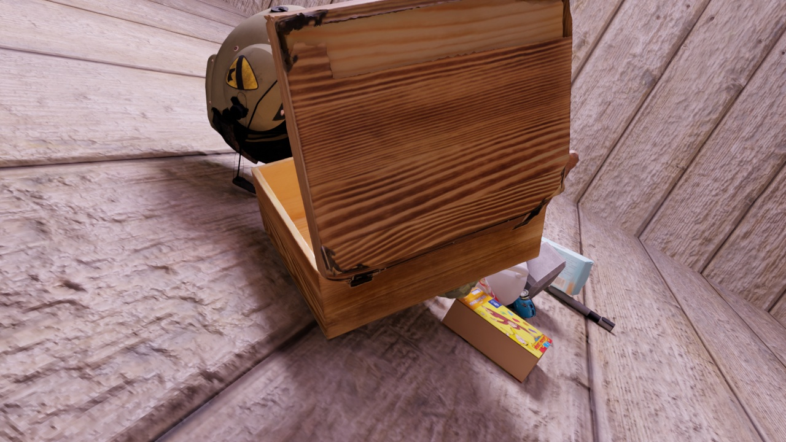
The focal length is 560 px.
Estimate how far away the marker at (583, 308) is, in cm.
110.9
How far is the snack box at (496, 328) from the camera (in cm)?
75.5
